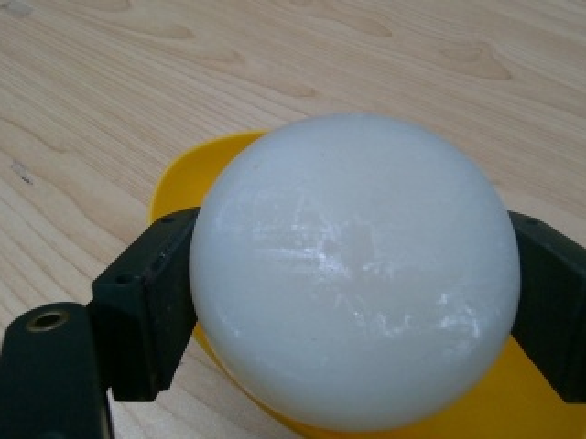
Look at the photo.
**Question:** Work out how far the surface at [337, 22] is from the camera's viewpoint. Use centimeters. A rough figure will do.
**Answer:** The z-distance from the camera to the surface at [337, 22] is 22 cm.

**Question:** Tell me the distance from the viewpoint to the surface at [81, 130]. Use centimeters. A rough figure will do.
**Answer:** From where the picture was taken, the surface at [81, 130] is about 21 cm away.

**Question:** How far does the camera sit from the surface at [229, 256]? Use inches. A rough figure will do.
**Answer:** Seen from the camera, the surface at [229, 256] lies at a depth of 3 in.

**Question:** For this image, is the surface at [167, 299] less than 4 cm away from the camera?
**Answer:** nope

